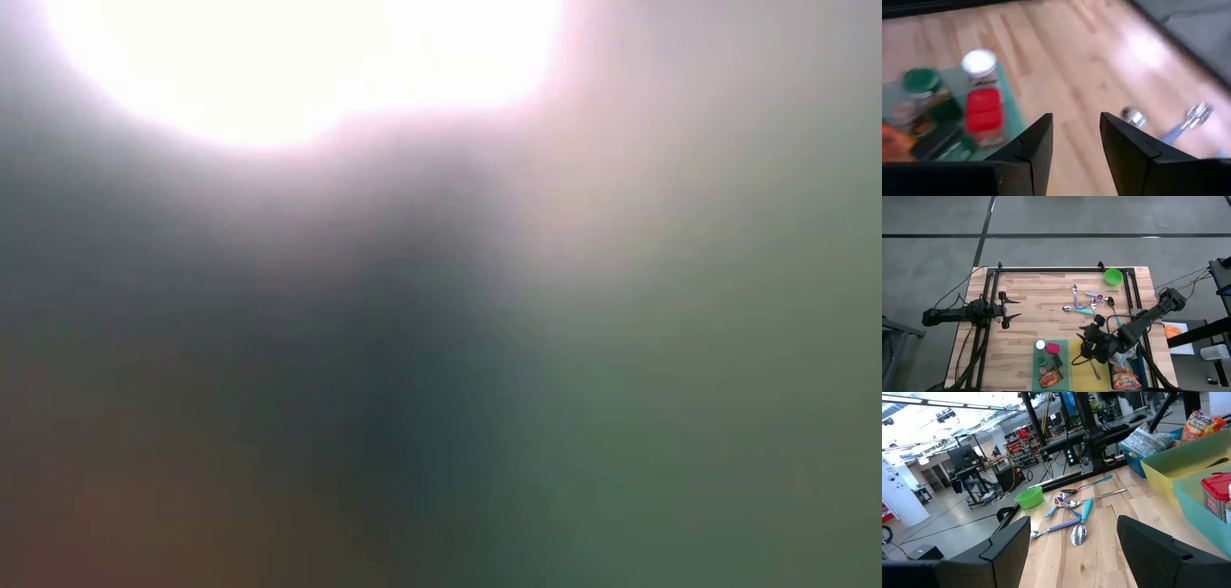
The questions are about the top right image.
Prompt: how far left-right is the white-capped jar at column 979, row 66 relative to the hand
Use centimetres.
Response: Roughly 13.0cm to the left for the white-capped jar at column 979, row 66.

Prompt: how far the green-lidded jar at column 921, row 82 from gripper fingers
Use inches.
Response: Around 9.3in, I'd say.

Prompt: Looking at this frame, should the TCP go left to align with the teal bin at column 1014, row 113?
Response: yes

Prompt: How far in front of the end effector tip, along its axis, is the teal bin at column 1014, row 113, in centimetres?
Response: Approximately 18.2cm.

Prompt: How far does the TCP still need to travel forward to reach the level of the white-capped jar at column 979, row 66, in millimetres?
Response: About 169mm along the axis.

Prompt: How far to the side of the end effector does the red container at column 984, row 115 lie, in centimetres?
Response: 11.7cm to the left.

